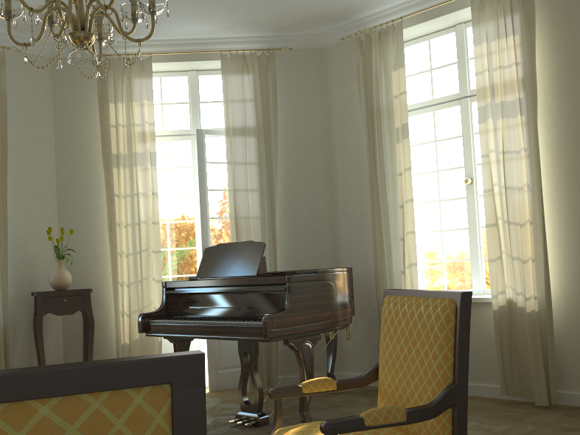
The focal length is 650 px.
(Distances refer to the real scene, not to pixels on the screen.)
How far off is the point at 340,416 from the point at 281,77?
3.53 meters

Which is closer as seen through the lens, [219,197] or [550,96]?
[550,96]

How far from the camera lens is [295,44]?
687cm

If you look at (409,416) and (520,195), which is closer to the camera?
(409,416)

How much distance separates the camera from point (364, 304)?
6.47 metres

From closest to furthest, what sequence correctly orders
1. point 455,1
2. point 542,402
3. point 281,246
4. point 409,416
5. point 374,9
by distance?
point 409,416 < point 542,402 < point 455,1 < point 374,9 < point 281,246

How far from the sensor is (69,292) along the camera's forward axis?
621cm

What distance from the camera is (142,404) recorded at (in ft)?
3.20

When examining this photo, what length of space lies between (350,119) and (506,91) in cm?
178

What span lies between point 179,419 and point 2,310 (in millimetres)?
5723

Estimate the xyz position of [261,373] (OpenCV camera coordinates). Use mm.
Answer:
(-277, 1545, 6441)

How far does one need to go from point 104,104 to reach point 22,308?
2.15 metres

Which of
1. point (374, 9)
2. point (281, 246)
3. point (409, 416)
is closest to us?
point (409, 416)

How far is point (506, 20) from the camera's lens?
209 inches

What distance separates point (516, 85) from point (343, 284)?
216 cm

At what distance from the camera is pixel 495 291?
5308mm

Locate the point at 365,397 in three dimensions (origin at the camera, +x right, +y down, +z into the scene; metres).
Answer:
(0.69, 1.63, 5.83)

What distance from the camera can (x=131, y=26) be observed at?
6375 millimetres

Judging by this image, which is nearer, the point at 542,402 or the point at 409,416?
the point at 409,416

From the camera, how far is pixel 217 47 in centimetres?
685

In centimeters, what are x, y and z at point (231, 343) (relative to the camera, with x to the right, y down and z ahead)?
(-61, 130, 675)

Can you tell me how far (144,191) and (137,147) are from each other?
440 mm

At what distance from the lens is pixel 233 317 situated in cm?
486
